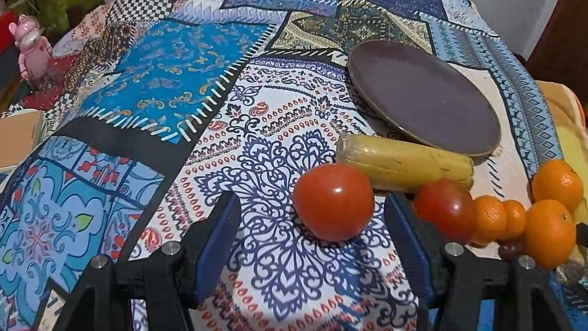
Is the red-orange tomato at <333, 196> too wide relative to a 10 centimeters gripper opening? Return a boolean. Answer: false
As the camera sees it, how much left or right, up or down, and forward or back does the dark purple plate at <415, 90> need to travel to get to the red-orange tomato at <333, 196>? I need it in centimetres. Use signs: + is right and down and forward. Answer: [-10.5, +7.8, -15.0]
